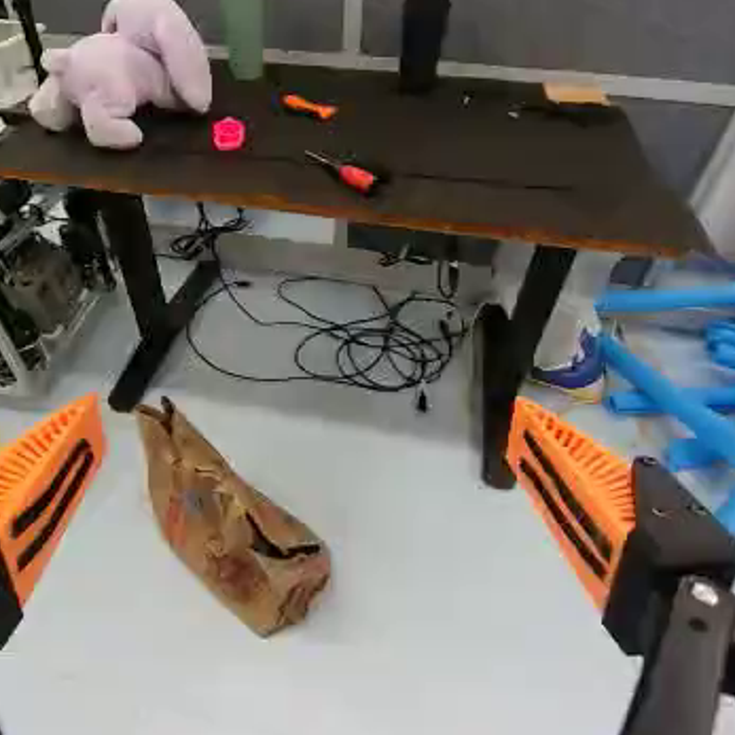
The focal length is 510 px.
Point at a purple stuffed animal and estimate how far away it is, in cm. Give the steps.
Pixel: (121, 75)
Edges: (80, 121), (193, 25)
Size in pixels = sqrt((193 - 80)**2 + (121 - 25)**2) = 148 px
True size ~ 24.3 cm
Depth = focal length * true size / size in pixels = 510 * 24.3 / 148 = 83.7 cm
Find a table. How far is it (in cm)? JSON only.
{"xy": [500, 181], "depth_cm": 75.4}
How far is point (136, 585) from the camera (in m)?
0.92
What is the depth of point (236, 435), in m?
1.16
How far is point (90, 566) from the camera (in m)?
0.94
